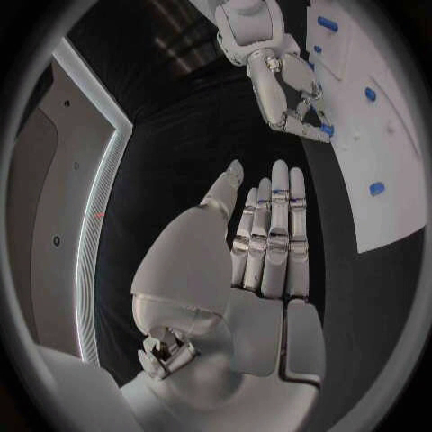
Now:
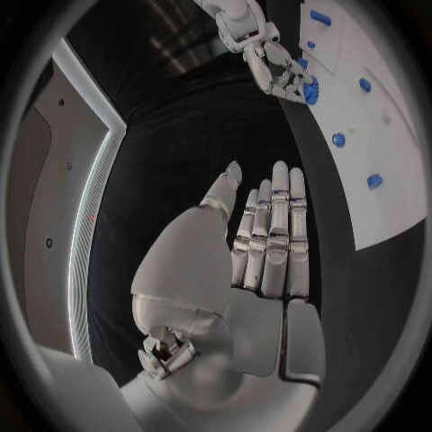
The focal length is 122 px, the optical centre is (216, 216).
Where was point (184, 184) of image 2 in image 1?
[191, 184]
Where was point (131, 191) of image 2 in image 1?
[138, 190]
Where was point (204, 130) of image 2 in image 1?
[210, 129]
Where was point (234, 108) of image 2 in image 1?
[240, 107]
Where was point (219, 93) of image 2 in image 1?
[224, 92]
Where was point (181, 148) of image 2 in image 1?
[187, 148]
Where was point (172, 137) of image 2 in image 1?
[178, 136]
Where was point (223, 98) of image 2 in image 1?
[229, 97]
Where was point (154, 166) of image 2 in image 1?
[160, 165]
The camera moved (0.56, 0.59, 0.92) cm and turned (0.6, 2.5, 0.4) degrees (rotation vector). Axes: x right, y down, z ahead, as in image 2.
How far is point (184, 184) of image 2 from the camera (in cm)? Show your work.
Match in image 1: (191, 184)
Lens distortion: too large to triangulate
Depth ≈ 73.6 cm
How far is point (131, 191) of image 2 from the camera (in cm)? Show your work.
Match in image 1: (138, 190)
Lens distortion: too large to triangulate
Depth ≈ 83.5 cm
